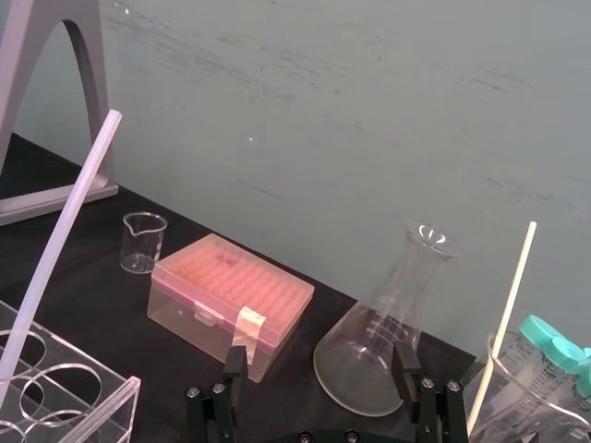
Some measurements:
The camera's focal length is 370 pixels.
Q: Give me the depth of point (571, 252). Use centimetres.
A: 57.8 centimetres.
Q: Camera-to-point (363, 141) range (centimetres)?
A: 63.3 centimetres.
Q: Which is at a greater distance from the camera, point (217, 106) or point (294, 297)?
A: Point (217, 106).
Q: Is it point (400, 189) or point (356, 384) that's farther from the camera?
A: Point (400, 189).
